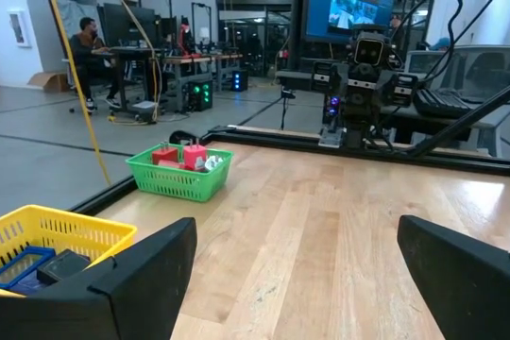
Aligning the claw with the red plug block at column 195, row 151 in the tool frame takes 14 centimeters to the left and 9 centimeters down.
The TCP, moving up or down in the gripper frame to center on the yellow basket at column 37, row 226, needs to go 12 centimeters down.
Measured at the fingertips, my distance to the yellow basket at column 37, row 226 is 38 centimeters.
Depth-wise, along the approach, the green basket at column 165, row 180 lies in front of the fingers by 37 centimeters.
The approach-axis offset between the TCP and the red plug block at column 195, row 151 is 41 centimeters.
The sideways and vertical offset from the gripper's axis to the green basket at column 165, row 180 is 18 centimeters to the left and 13 centimeters down.
